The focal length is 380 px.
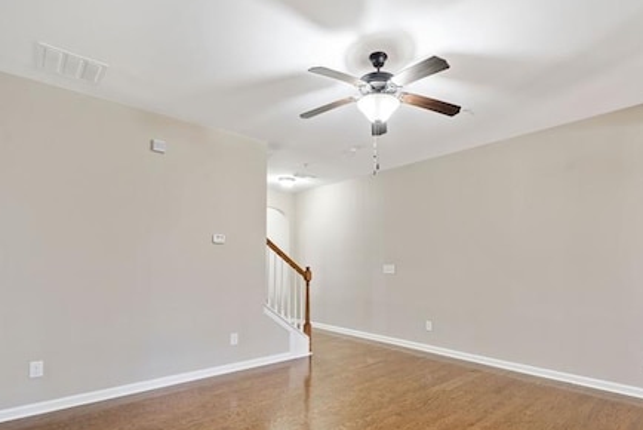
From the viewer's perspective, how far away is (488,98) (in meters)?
3.32

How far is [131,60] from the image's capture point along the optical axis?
2961 millimetres

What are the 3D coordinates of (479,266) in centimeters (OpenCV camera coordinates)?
(193, 63, 445)

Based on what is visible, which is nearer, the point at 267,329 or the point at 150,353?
the point at 150,353

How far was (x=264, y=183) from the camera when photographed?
4.63 m

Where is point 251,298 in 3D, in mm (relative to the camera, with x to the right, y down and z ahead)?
(-783, 977, 4402)

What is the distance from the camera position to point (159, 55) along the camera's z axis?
288 cm

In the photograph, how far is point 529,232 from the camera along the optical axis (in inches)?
158

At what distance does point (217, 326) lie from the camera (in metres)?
4.11

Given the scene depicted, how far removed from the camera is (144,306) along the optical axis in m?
3.67

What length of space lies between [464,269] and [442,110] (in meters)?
2.57

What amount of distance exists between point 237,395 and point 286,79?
2.71 m

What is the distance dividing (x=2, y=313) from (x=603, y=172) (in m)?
5.24

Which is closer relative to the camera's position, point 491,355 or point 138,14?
point 138,14

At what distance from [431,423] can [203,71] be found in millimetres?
3120

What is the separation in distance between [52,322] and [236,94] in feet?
7.80

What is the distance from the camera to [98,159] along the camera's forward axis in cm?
357

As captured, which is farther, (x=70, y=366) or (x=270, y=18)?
(x=70, y=366)

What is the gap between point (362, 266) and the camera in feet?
19.8

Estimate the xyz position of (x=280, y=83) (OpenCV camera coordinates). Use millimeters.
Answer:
(-299, -1014, 3190)

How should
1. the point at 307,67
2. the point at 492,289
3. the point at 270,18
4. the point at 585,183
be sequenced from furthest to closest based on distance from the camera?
1. the point at 492,289
2. the point at 585,183
3. the point at 307,67
4. the point at 270,18

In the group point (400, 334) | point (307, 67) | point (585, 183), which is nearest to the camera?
point (307, 67)

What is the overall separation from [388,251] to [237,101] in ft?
10.1
